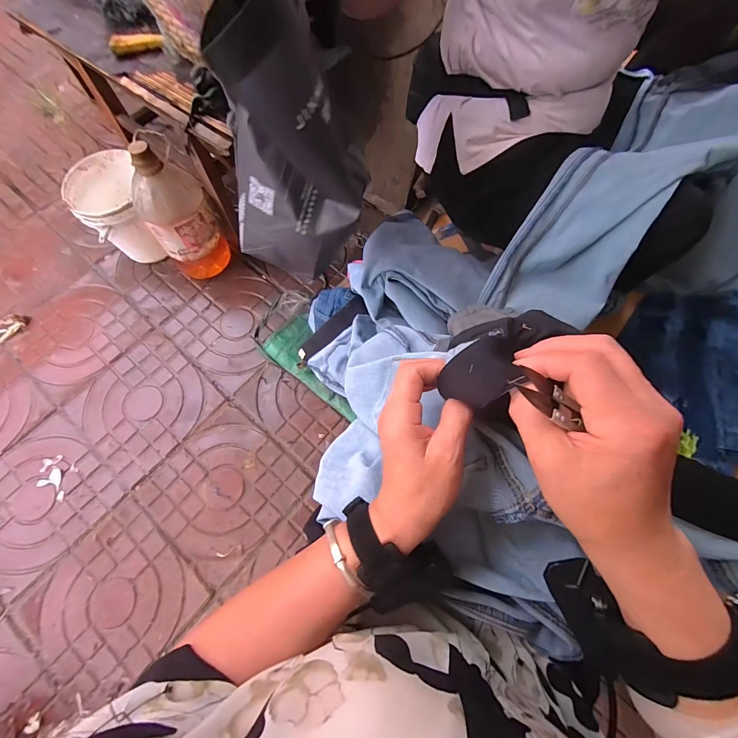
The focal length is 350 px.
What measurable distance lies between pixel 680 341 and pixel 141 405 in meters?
1.404

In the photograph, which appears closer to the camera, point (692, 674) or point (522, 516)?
point (692, 674)

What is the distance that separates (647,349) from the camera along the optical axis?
946 mm

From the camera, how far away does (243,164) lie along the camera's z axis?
0.431 meters

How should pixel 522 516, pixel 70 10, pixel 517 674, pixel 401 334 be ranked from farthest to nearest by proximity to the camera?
pixel 70 10
pixel 401 334
pixel 517 674
pixel 522 516

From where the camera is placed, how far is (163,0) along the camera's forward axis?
1.909 feet

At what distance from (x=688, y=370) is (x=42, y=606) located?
160.5 centimetres

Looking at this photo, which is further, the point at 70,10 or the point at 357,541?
the point at 70,10

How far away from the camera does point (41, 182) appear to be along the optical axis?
114.7 centimetres

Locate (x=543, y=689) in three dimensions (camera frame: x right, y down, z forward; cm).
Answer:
(16.2, 29.7, 32.0)

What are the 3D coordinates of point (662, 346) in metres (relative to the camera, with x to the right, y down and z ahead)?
(0.774, -0.060, 0.913)

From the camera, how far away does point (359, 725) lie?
6.84 inches

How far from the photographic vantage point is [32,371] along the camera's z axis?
100.3cm

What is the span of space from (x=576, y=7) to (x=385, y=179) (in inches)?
23.80

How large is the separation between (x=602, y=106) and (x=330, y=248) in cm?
56.3

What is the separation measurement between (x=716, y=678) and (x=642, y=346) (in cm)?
99.2

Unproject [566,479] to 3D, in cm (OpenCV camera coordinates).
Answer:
(11.1, 6.2, 19.3)

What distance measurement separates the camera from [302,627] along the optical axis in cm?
24.7

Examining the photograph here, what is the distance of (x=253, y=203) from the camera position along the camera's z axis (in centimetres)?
45.3

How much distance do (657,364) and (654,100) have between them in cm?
61.0

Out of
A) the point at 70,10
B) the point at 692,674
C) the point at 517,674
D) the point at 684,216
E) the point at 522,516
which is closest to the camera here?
the point at 692,674

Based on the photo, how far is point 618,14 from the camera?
47.5 cm

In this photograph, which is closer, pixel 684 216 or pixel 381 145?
pixel 684 216
